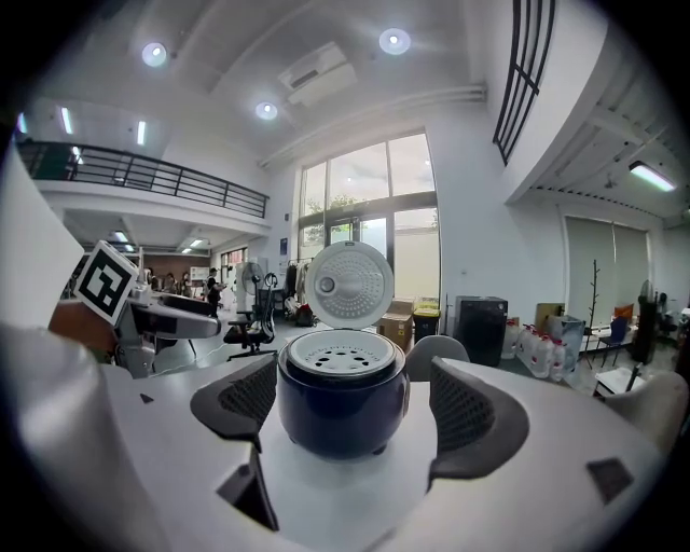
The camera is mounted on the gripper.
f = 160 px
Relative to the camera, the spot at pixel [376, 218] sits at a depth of 3.91 m.
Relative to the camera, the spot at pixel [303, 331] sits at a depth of 3.58 m.
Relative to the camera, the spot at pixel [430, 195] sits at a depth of 3.22 m.
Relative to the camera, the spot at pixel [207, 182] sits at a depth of 3.51 m.
